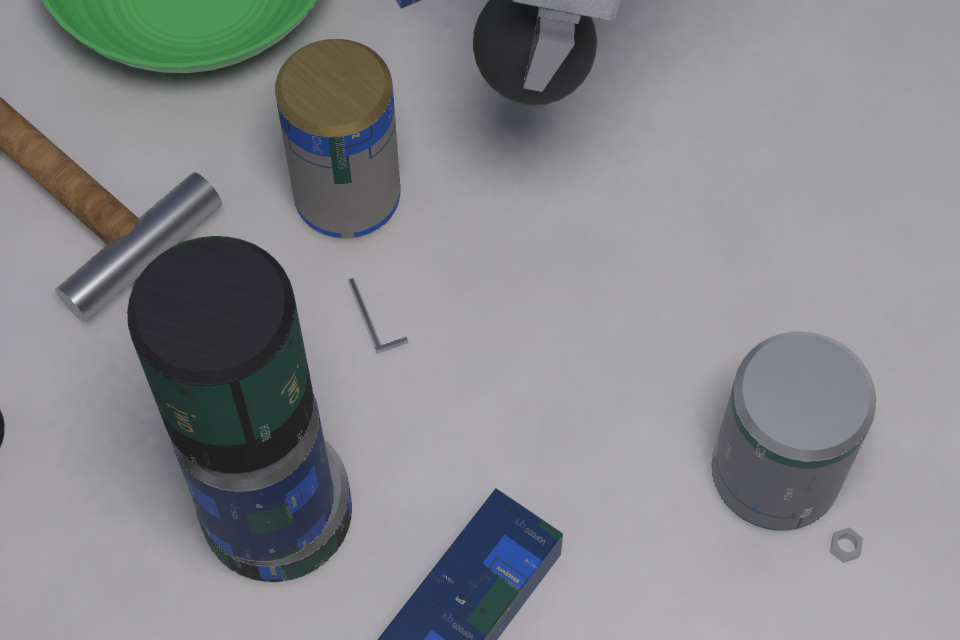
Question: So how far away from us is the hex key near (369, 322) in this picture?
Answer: about 107.4 centimeters

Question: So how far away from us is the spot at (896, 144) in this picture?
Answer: about 113.6 centimeters

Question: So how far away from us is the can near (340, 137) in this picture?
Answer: about 100.0 centimeters

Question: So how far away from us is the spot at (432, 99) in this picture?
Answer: about 115.1 centimeters

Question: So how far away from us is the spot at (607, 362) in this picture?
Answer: about 106.6 centimeters

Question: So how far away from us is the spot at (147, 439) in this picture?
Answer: about 104.4 centimeters

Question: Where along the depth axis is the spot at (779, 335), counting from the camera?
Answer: about 95.4 centimeters

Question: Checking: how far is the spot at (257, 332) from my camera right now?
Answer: about 78.9 centimeters

